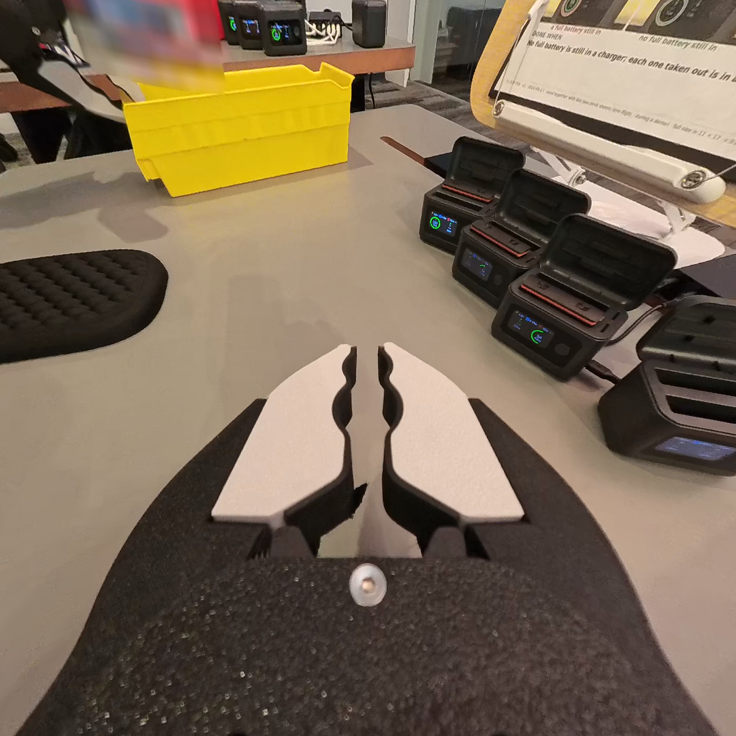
Report the depth value at the spot at (220, 500). [mm] Reply in plain English. Roughly 66 mm from the viewpoint.
Along the viewing direction, how far away is the spot at (694, 301), in mm? Reply in plain English. I'd say 165 mm.
Need the closer of the spot at (723, 238) and the spot at (427, 69) to the camera. Reply in plain English. the spot at (723, 238)
i need the depth for the spot at (370, 470)
[mm] Reply in plain English. Around 199 mm.
